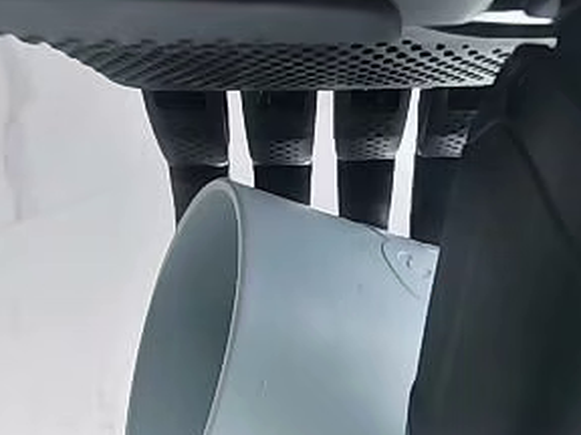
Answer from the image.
Next: the point at (370, 73) or the point at (208, 143), which is closer to the camera? Use a full sentence.
Answer:
In the comparison between the point at (370, 73) and the point at (208, 143), the closer to the camera is the point at (370, 73).
Next: the point at (467, 93) or the point at (275, 63), which is closer to the camera? Use a full sentence.
Answer:
In the comparison between the point at (467, 93) and the point at (275, 63), the closer to the camera is the point at (275, 63).
Let me know the depth of the point at (295, 357). I need it in centimeters. Use a full sentence.
Answer:
As far as I can tell, the point at (295, 357) is 10.1 cm from the camera.
What depth would a depth sensor at the camera report for the point at (251, 365), in centimeters? Use a full sentence.
Answer:
The picture puts the point at (251, 365) at a depth of 9.9 cm.
What is the depth value of the point at (388, 295), in centimeters? Use a full sentence.
Answer:
From the lens, the point at (388, 295) is about 11.0 cm away.
How far is it from the point at (388, 295) over to the point at (251, 365), in centimeters? Use a full sentence.
Answer:
The distance from the point at (388, 295) to the point at (251, 365) is 2.8 cm.
Give an estimate of the distance between the point at (467, 93) and the point at (370, 73). I need it in centimeters. Use a full sentence.
Answer:
distance from the point at (467, 93) to the point at (370, 73) is roughly 3.0 cm
Determine the distance from the point at (208, 143) to the point at (295, 357). I need it in centimeters. Use a full sentence.
Answer:
From the point at (208, 143) to the point at (295, 357) it is 6.5 cm.
